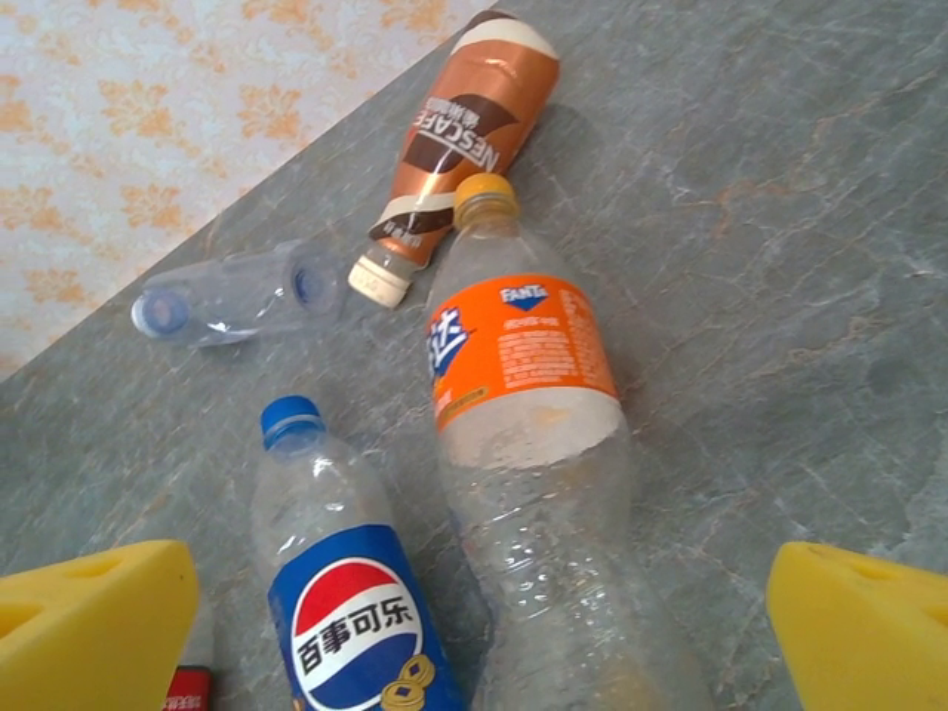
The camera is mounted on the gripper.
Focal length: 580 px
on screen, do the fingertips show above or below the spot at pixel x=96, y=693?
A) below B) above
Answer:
B
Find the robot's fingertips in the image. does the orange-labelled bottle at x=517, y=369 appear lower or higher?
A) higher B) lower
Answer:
A
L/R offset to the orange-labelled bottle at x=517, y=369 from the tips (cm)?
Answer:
Right 1.2 cm
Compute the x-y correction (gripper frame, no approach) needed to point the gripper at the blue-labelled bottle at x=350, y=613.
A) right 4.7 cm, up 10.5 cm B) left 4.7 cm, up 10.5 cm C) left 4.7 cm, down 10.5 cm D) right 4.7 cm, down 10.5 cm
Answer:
C
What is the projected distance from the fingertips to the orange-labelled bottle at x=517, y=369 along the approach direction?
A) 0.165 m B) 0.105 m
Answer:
B
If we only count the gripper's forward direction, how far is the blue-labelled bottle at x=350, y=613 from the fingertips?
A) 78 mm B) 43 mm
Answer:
A
